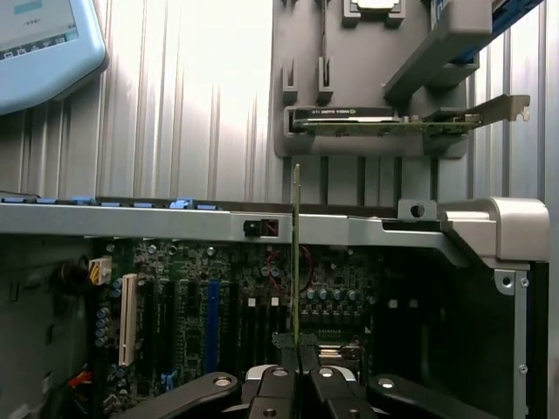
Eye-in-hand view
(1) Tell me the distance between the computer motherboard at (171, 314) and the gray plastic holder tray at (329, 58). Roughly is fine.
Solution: The gray plastic holder tray at (329, 58) lies at a distance from the computer motherboard at (171, 314) of about 306 mm.
